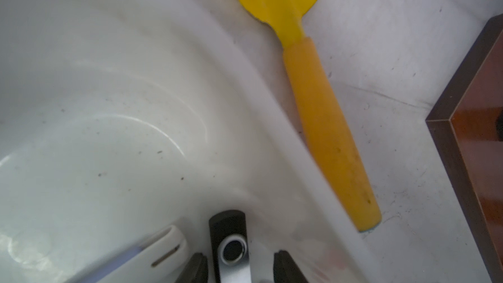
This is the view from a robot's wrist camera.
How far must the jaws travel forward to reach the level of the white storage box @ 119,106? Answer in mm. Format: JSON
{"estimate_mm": 15}
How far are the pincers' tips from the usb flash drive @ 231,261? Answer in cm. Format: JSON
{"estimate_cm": 0.5}
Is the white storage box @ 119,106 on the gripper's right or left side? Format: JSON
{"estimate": "left"}
